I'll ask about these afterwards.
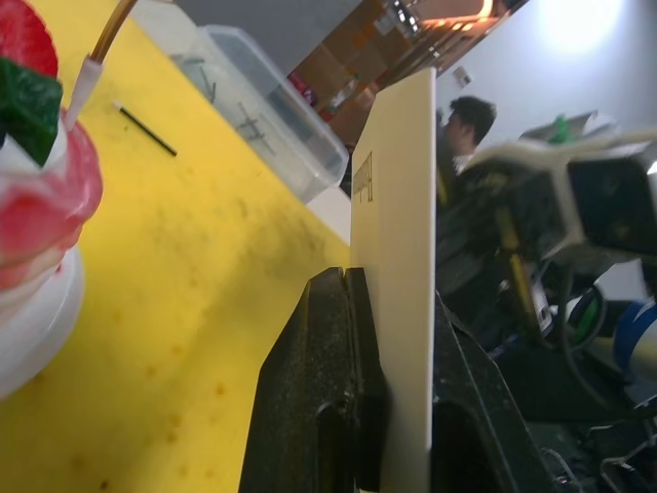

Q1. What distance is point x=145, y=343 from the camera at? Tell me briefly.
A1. Looks like 0.18 meters.

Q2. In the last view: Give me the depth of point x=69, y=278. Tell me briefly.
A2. 0.15 meters, roughly.

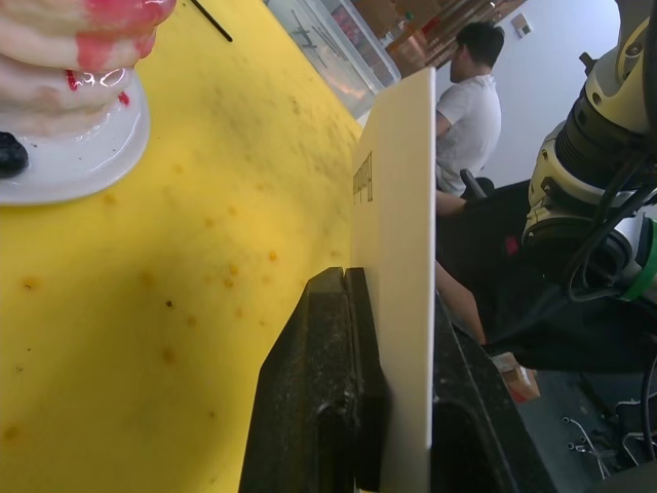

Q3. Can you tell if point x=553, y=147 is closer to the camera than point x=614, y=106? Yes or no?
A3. No.

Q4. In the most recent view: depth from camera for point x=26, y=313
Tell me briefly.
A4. It's 0.11 meters away.

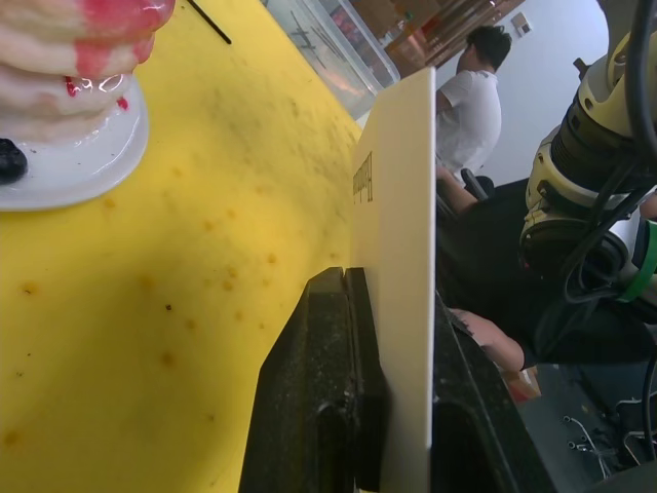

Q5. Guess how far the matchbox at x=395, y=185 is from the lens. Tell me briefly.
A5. Maybe 0.06 meters.

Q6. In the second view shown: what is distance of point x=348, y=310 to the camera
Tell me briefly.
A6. About 0.07 meters from the camera.

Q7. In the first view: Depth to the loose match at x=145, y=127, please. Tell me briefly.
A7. 0.28 meters from the camera.

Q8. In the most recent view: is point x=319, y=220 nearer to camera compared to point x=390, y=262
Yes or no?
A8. No.

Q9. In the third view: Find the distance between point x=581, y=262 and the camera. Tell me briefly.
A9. Roughly 0.25 meters.

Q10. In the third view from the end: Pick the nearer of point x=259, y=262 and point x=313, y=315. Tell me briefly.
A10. Point x=313, y=315 is closest.

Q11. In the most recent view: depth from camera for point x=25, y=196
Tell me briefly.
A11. About 0.11 meters.

